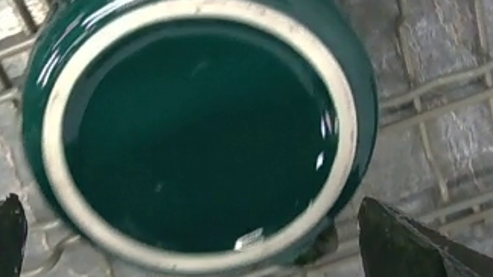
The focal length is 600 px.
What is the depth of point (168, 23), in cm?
11.8
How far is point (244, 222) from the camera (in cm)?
14.2
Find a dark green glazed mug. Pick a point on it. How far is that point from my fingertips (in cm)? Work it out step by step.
Where the fingertips would meet: pixel (190, 215), depth: about 14.9 cm
Dark green glazed mug: pixel (201, 139), depth: about 13.3 cm
Ahead = object depth - fingertip depth = 13.3 - 14.9 = -1.6 cm
Right of the fingertips: about 0.3 cm
Down from the fingertips: about -1.9 cm
Distance = sqrt(ahead^2 + right^2 + down^2) = sqrt((-1.6)^2 + 0.3^2 + (-1.9)^2) = 2.5 cm
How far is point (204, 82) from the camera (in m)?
0.127
